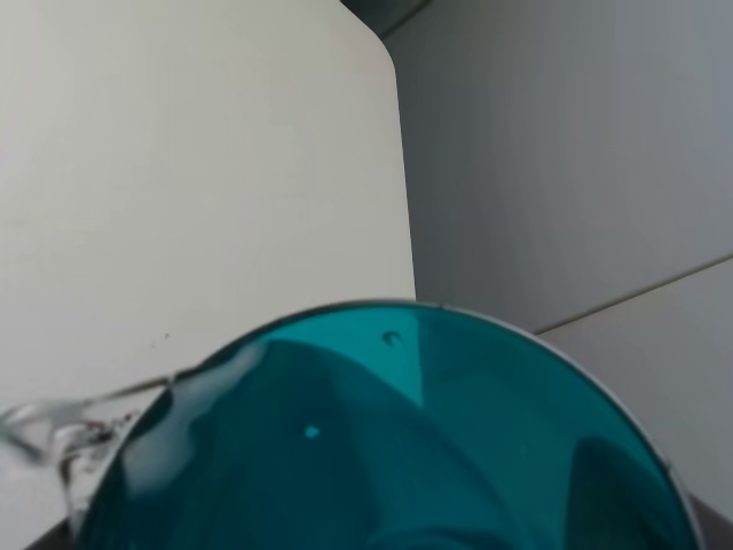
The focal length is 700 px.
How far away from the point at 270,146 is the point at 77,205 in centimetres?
12.9

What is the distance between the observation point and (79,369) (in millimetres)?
254

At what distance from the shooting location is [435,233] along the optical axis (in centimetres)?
59.0

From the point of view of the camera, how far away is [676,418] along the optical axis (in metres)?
0.42

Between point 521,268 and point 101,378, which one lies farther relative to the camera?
point 521,268

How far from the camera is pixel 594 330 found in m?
0.47

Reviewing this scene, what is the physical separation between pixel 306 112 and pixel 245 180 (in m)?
0.08

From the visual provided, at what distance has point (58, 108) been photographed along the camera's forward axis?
290 millimetres

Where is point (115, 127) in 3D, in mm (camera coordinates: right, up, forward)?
(-111, 65, 307)

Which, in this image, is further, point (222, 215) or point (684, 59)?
point (684, 59)

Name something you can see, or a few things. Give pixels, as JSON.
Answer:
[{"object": "teal cup", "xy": [389, 447]}]

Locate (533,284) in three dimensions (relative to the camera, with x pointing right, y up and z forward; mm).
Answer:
(120, -5, 510)

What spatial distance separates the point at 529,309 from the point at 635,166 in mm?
122

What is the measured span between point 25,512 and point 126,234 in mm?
114

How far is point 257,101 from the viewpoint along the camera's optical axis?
0.39m

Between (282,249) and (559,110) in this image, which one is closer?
(282,249)

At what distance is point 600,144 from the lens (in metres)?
0.51

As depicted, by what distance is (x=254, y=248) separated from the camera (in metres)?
0.34
